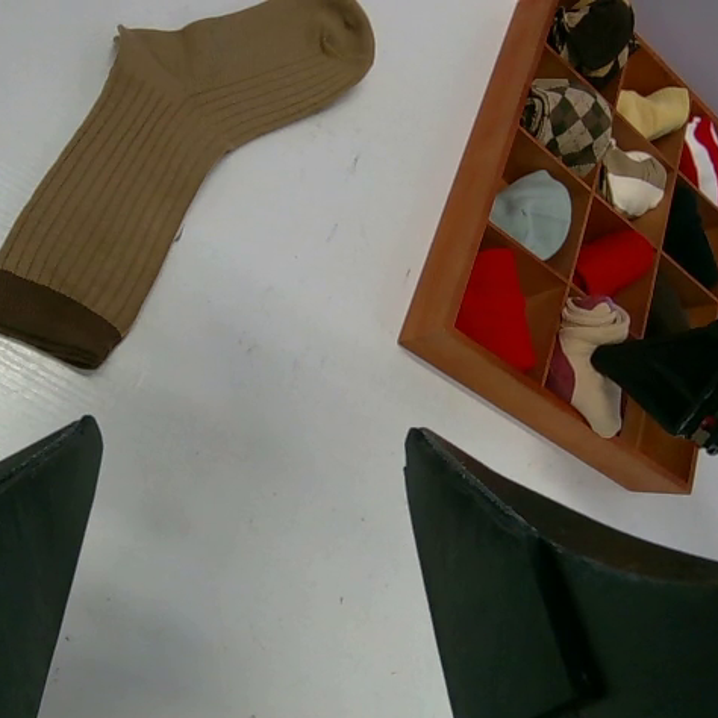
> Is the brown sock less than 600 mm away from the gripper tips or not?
Yes
